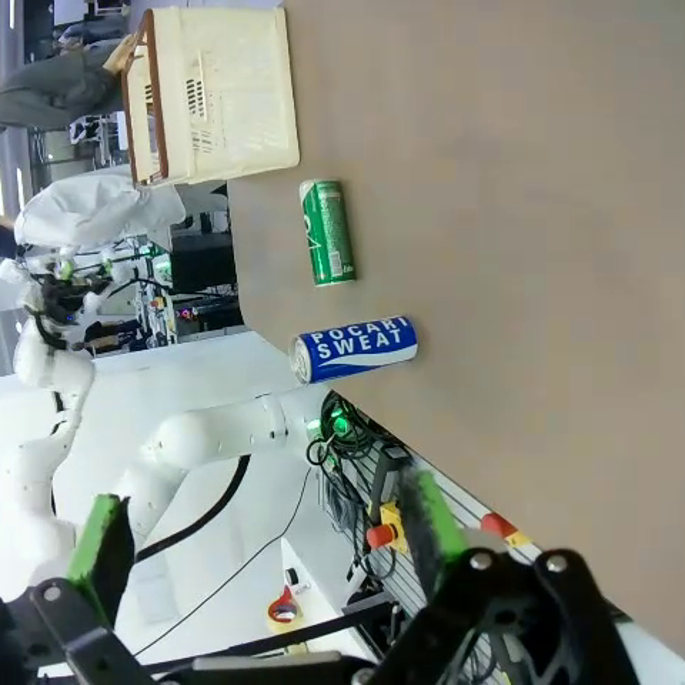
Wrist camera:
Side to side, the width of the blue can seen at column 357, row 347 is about 2.0 inches.
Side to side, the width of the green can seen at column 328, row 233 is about 2.2 inches.
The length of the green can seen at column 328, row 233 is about 5.1 inches.
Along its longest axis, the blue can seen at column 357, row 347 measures 5.4 inches.
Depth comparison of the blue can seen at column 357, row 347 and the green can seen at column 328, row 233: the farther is the green can.
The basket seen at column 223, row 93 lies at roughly 25.4 inches from the camera.
